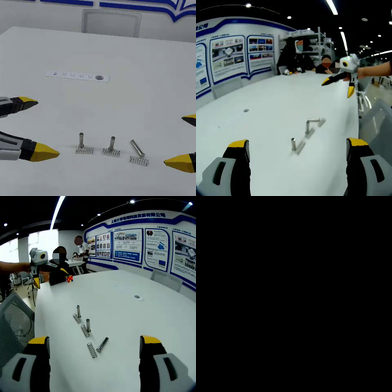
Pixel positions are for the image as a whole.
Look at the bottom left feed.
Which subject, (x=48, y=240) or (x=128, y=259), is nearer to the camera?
(x=128, y=259)

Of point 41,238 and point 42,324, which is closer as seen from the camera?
point 42,324

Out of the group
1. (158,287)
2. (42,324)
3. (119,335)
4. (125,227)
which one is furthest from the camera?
(125,227)

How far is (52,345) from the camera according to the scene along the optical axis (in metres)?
0.217

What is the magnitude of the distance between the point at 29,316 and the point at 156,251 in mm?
2435

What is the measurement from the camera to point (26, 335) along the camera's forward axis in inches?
9.32

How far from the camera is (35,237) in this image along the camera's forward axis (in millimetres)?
2782

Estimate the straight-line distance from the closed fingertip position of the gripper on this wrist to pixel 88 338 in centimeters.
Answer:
16.5

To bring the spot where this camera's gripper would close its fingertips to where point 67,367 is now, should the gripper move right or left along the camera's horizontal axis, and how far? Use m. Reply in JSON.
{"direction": "left", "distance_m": 0.083}

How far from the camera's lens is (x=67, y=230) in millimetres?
3556

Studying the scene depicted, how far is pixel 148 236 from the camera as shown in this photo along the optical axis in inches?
61.03

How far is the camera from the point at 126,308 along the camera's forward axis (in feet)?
1.355

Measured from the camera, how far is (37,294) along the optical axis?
1.810ft

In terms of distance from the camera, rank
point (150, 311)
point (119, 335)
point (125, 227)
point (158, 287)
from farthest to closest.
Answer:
point (125, 227) → point (158, 287) → point (150, 311) → point (119, 335)

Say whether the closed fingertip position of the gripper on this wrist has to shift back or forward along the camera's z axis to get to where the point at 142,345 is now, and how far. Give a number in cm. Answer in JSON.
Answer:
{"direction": "back", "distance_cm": 4.3}

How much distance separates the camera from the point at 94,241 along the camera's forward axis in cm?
349.4

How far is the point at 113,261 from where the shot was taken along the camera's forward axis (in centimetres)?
299.1

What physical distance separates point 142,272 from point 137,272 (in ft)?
0.607

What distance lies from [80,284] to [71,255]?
435.0cm

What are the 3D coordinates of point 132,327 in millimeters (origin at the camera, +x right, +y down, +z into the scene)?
(137, 130, 303)

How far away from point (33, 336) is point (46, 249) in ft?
15.321

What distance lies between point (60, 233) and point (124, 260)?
3.657 m

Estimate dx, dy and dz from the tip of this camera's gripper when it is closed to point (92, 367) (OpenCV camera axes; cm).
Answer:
(-1.4, 13.0, 4.6)

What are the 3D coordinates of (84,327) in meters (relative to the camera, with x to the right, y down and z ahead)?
(-0.050, 0.124, 0.299)

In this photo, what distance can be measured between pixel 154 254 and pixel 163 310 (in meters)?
1.930

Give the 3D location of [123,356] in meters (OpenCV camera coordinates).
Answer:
(0.076, 0.184, 0.196)

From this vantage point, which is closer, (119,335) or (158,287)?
(119,335)
